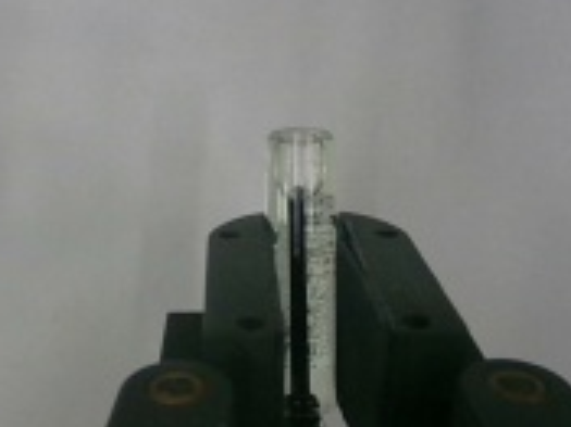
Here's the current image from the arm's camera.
Where in the image can you see the tube? If something is missing from the image, reply 'can't see it'. Answer: (305,184)
what's the real distance pixel (145,37) to pixel (487,321)
(in metres) Leave out the unit. Answer: 0.095
What's the depth to pixel (236,171)? (in metres) Leave out the unit. Answer: 0.151
